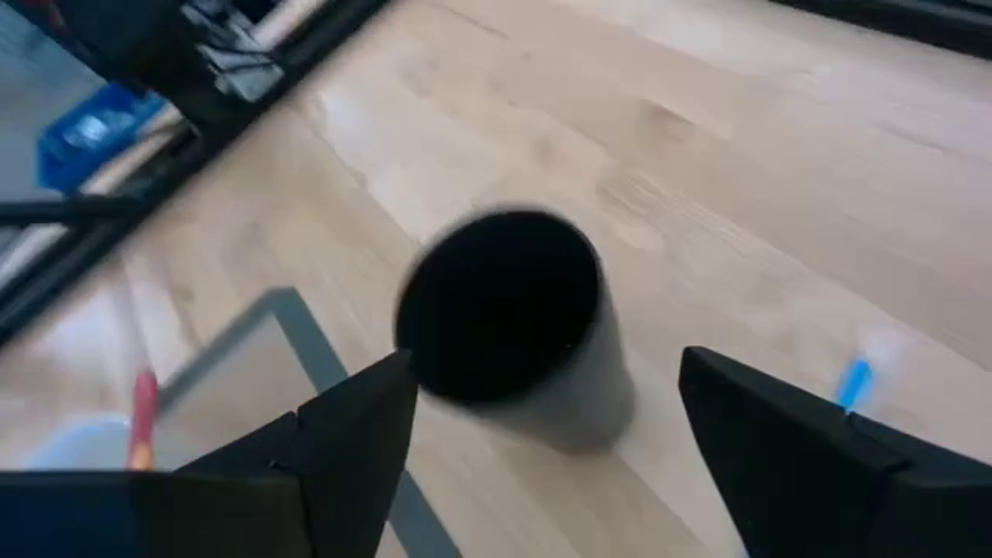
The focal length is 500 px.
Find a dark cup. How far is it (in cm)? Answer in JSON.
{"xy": [507, 335], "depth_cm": 22.8}
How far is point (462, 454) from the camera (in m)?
0.287
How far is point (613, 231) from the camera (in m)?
0.318
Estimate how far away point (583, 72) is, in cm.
39.3
